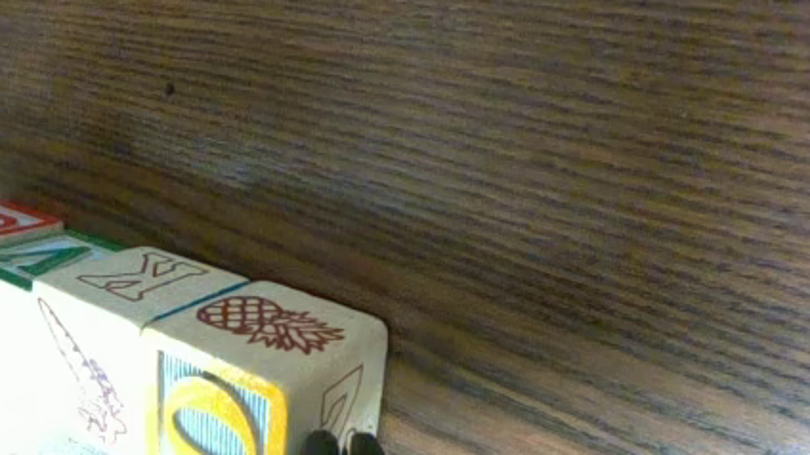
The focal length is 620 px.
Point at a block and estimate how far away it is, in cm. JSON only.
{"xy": [264, 358], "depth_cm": 9.6}
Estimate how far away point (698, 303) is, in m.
0.086
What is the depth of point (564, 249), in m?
0.094
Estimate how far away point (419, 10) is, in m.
0.098
